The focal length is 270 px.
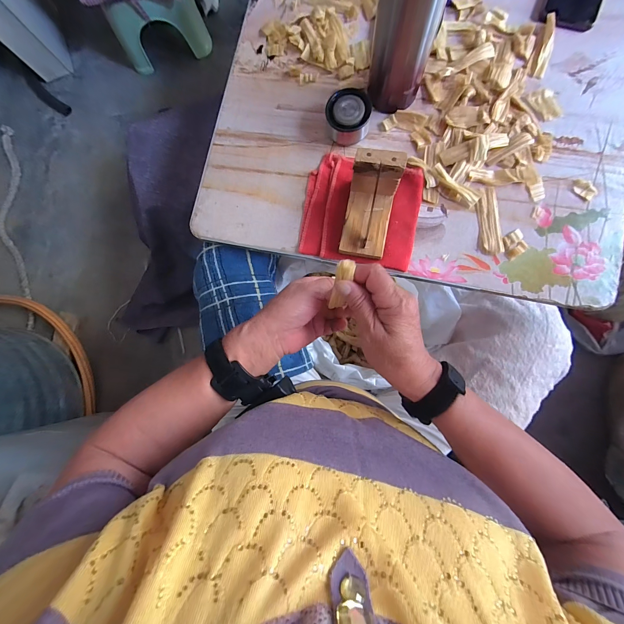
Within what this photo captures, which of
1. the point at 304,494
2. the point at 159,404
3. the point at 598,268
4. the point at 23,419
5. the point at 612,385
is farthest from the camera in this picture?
the point at 612,385

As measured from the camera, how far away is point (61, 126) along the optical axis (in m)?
1.09

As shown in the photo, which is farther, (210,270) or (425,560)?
(210,270)

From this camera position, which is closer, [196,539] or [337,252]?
[196,539]

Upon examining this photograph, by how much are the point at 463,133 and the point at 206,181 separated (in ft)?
1.28

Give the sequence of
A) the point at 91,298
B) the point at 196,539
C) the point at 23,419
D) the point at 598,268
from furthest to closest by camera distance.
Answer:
the point at 91,298 → the point at 23,419 → the point at 598,268 → the point at 196,539

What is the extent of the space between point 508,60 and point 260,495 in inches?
24.98

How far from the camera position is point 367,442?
0.779 ft

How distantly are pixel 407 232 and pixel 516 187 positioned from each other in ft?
0.56

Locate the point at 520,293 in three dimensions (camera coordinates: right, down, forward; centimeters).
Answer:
(28.4, -2.6, 37.3)

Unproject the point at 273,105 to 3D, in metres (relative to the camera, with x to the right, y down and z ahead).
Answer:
(-0.063, -0.335, 0.443)

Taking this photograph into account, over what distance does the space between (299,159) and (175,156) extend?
1.415 ft

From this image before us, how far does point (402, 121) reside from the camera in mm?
412

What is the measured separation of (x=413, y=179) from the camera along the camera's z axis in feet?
1.27

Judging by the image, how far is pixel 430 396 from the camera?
0.27 metres

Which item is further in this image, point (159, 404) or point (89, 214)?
point (89, 214)

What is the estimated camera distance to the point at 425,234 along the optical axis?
0.39m

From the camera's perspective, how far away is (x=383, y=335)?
24.1 cm

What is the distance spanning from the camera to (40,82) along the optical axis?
1.15 m

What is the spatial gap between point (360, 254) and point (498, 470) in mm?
276

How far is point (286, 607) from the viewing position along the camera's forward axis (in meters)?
0.13

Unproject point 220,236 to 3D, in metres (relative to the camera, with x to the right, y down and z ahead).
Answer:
(-0.141, -0.117, 0.421)

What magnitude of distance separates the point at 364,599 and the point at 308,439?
9.7 cm
